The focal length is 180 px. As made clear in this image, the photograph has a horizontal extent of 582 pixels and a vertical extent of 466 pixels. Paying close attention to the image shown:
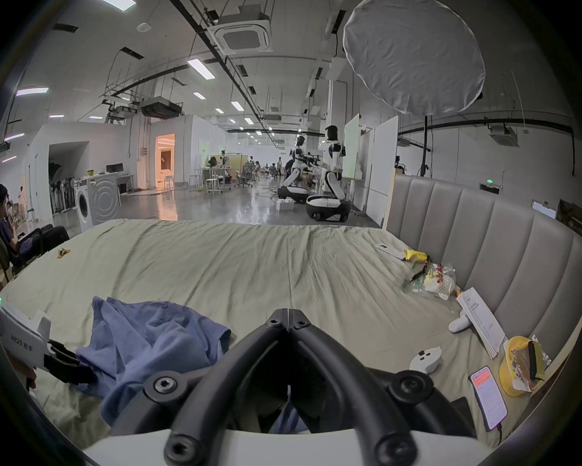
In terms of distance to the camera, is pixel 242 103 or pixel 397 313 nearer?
pixel 397 313

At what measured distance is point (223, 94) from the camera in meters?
5.474

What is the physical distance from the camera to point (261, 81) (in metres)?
5.340

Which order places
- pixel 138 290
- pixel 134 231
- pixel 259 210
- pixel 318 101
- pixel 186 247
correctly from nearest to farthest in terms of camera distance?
pixel 138 290 < pixel 186 247 < pixel 134 231 < pixel 259 210 < pixel 318 101

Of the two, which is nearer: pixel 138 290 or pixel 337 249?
pixel 138 290

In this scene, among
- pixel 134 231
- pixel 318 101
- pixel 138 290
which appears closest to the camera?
pixel 138 290

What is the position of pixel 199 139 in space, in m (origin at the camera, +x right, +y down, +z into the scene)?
(-3.567, -3.670, 5.801)

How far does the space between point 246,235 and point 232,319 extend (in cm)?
49.0

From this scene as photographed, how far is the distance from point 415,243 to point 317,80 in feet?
23.469

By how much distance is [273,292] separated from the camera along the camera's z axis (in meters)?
0.439

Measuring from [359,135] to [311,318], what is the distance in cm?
385.0

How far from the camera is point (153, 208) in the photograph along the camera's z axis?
11.071 feet

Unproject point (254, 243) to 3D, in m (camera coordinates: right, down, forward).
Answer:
(-0.148, 0.043, 0.705)

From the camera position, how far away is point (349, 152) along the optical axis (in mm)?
3487

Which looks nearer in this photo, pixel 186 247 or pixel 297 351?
pixel 297 351

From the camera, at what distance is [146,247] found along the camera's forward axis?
573 millimetres

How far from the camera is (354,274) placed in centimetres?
53.4

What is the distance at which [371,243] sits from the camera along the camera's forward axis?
2.548 feet

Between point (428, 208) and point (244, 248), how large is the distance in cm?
78.2

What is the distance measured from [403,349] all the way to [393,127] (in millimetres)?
2759

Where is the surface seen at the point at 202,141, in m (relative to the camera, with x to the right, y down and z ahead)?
(-3.517, -3.659, 5.997)

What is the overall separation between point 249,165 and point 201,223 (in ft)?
19.168

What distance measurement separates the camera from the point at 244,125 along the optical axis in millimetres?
6575
